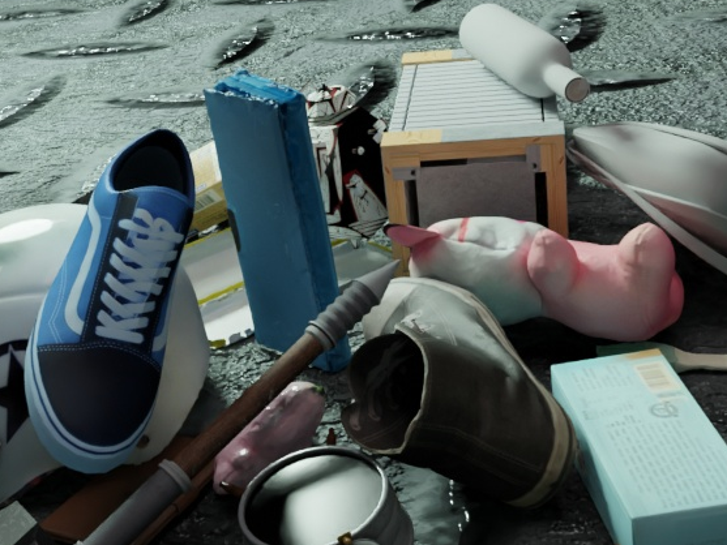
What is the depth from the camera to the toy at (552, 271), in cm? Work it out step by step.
Edge pixels: (408, 269), (681, 282)
Real size across the line of sight ~ 20.5 cm
Size in pixels = sqrt((681 - 408)**2 + (282 - 269)**2) = 273 px
Focal length ~ 1200 px
Distance = focal length * real size / size in pixels = 1200 * 20.5 / 273 = 90.1 cm
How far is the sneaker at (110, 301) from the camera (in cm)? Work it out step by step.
Edge pixels: (145, 133), (80, 472)
Real size across the line of sight ~ 21.6 cm
Size in pixels = sqrt((145 - 80)**2 + (472 - 133)**2) = 345 px
Distance = focal length * real size / size in pixels = 1200 * 21.6 / 345 = 75.1 cm
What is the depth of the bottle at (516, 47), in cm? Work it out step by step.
Edge pixels: (463, 17), (588, 95)
Real size across the line of sight ~ 12.4 cm
Size in pixels = sqrt((588 - 463)**2 + (95 - 17)**2) = 147 px
Distance = focal length * real size / size in pixels = 1200 * 12.4 / 147 = 101.2 cm
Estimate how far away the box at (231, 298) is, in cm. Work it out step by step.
Edge pixels: (210, 345), (389, 250)
Real size across the line of sight ~ 18.0 cm
Size in pixels = sqrt((389 - 210)**2 + (345 - 250)**2) = 203 px
Distance = focal length * real size / size in pixels = 1200 * 18.0 / 203 = 106.4 cm
